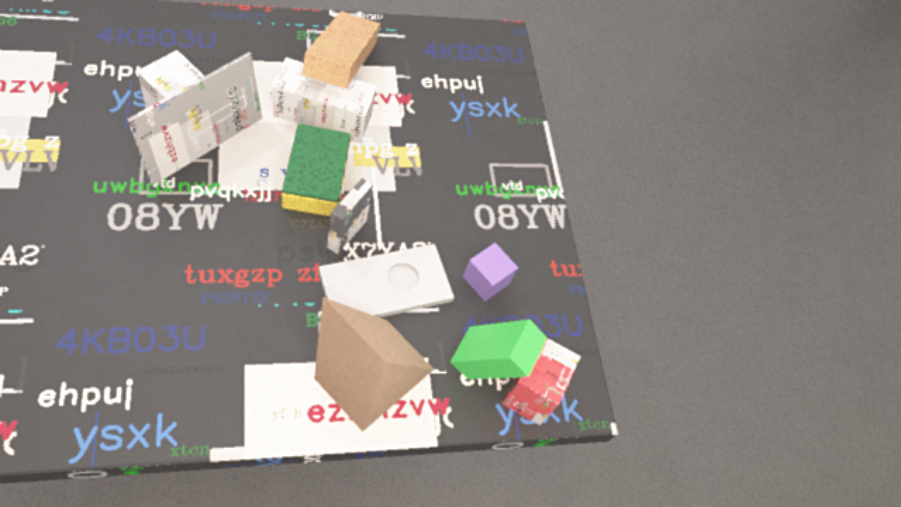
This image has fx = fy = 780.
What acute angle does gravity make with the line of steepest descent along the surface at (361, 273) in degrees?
90°
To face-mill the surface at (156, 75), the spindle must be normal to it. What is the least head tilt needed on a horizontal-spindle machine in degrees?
89°
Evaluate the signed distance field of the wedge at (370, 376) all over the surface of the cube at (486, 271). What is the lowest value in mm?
92 millimetres
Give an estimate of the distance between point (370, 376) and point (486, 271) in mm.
214 millimetres
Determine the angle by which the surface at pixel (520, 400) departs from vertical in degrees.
0°
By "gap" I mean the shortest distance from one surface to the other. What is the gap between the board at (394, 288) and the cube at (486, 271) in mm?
20 millimetres
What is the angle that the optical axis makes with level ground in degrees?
58°
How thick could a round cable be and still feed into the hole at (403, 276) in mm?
32 millimetres
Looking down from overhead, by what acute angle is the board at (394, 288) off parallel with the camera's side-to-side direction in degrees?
19°
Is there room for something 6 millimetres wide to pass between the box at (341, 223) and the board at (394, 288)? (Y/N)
Y
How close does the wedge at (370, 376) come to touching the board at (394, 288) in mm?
5 millimetres
